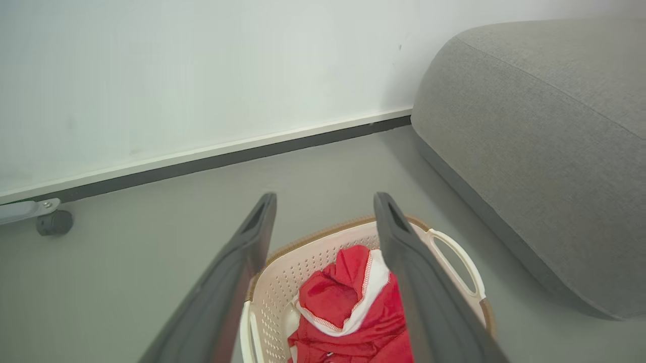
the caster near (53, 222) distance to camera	48.0 centimetres.
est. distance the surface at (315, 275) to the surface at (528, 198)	37.9 centimetres.
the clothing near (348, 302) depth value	38.1 centimetres.
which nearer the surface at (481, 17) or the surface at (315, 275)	The surface at (315, 275).
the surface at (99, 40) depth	39.8 centimetres.
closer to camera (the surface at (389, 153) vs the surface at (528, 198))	The surface at (528, 198).
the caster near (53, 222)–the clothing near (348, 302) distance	62.5 centimetres.
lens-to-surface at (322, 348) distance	36.8 centimetres.
